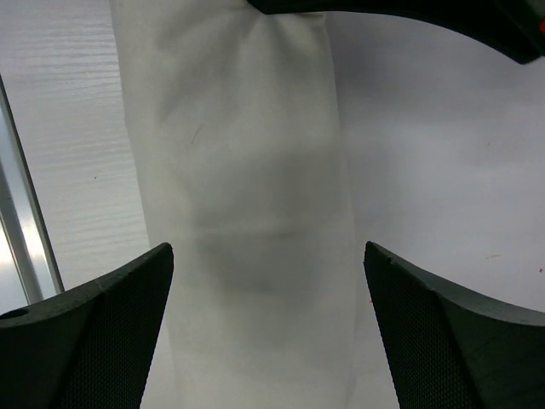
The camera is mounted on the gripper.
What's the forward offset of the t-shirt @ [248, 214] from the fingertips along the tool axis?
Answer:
5.5 cm
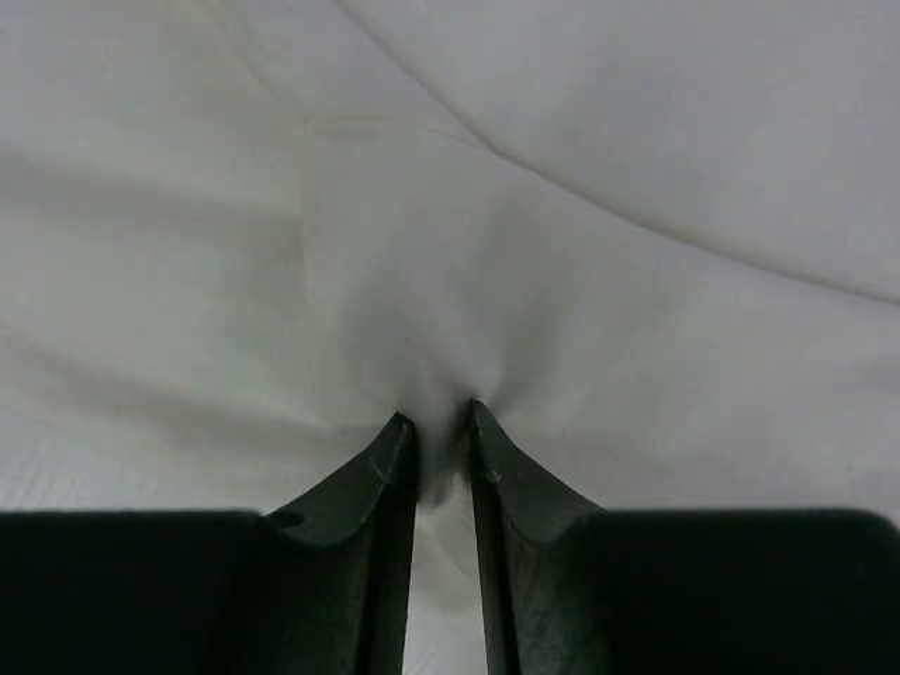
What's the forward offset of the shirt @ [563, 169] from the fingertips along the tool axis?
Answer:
4.3 cm
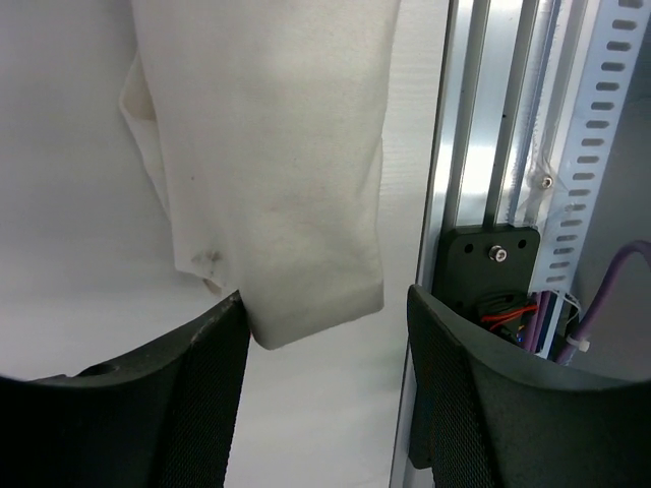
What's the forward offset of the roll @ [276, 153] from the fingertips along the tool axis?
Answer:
1.5 cm
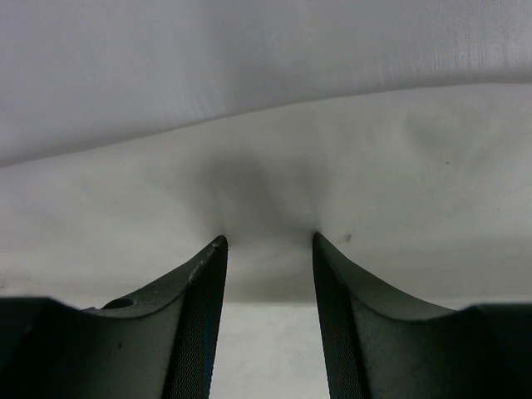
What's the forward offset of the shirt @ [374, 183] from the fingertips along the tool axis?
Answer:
1.0 cm
